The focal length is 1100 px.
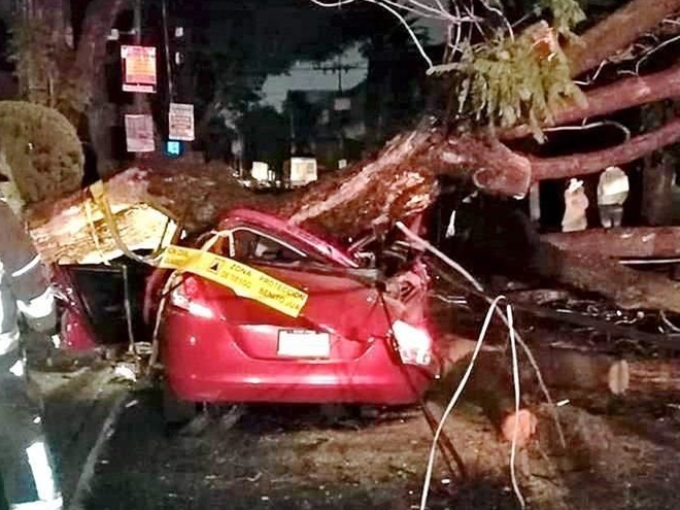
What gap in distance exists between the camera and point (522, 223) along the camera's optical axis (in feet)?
33.8

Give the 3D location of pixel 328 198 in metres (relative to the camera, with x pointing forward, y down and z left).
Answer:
(8.91, -0.46, 0.10)

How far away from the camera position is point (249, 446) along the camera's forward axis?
6.60 meters

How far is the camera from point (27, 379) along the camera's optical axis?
4898 millimetres

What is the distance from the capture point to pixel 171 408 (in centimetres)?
689

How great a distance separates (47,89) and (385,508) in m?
15.1

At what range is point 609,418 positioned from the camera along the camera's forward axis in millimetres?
7228

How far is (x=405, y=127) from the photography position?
9.29 metres

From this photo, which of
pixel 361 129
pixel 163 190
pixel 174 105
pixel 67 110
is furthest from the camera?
pixel 361 129

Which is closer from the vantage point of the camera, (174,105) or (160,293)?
(160,293)

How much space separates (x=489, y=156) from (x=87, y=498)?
428 cm

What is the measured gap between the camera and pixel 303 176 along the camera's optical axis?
37614mm

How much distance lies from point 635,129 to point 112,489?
9.36 meters

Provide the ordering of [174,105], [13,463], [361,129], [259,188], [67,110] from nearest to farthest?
[13,463] < [259,188] < [67,110] < [174,105] < [361,129]

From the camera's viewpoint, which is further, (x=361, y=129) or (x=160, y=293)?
(x=361, y=129)

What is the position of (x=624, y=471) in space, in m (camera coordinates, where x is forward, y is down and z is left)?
(6.11, 1.19, -1.56)

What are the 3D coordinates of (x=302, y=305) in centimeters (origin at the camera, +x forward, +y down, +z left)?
(651, 30, 22)

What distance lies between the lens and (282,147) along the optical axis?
151ft

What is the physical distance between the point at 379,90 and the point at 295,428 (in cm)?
3029

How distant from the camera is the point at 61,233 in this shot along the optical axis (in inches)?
356

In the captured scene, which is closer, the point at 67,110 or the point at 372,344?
the point at 372,344

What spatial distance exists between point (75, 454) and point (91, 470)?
0.33 m

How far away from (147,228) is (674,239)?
184 inches
